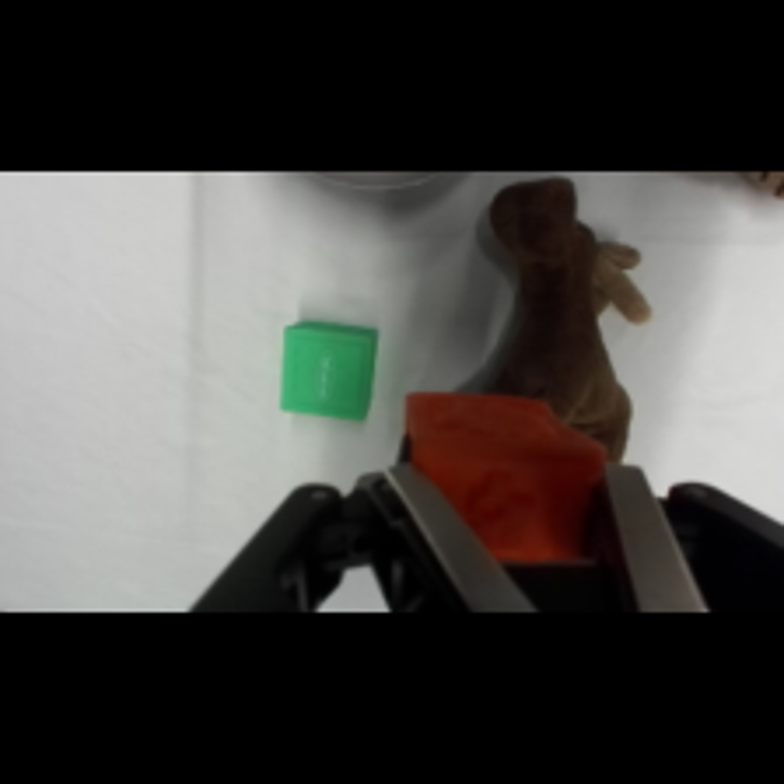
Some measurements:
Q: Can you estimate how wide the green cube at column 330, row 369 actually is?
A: Roughly 5.3 cm
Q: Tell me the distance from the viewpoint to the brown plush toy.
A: Roughly 24.9 cm
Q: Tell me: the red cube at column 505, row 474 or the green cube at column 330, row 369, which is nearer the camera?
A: The red cube
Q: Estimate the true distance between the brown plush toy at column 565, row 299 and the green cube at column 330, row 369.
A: Roughly 14.6 cm
